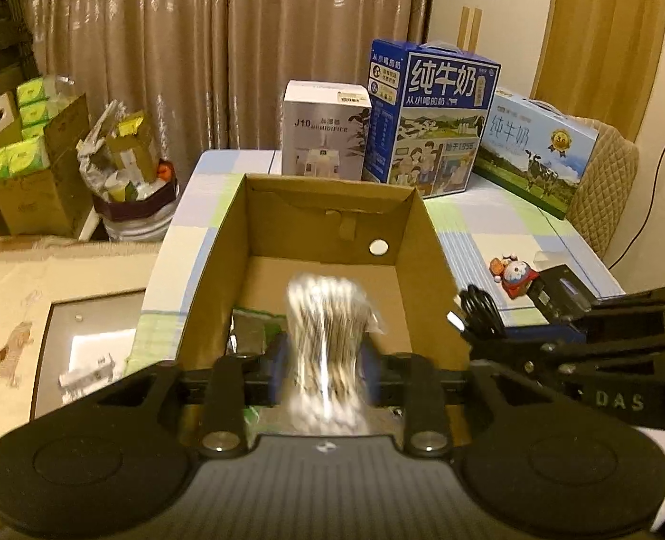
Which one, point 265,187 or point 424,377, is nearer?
point 424,377

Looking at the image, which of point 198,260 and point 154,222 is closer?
point 198,260

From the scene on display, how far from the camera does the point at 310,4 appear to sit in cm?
117.3

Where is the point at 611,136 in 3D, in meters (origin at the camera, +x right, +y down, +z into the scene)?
(0.805, -0.369, 0.725)

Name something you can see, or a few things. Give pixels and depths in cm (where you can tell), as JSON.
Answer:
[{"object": "small blue cat figurine", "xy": [513, 275], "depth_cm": 46.5}, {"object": "open cardboard box", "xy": [320, 219], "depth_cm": 44.3}, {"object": "cable", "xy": [478, 307]}, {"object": "white humidifier carton", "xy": [325, 129], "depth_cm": 51.3}, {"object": "black box", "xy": [561, 290], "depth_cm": 43.1}]

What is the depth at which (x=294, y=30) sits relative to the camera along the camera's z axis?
1.226m

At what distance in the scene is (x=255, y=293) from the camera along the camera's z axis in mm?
438

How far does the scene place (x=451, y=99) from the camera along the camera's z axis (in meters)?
0.517

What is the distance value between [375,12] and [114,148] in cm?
115.0

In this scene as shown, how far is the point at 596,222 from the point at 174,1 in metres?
1.785

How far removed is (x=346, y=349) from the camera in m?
0.130

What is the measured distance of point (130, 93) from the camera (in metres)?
1.286

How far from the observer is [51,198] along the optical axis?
0.794 meters

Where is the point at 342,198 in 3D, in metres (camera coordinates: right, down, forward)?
(0.013, -0.087, 0.421)

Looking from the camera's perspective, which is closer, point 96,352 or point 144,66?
point 96,352

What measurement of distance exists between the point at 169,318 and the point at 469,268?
43.1cm

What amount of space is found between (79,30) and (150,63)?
440mm

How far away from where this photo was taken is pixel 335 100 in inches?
19.34
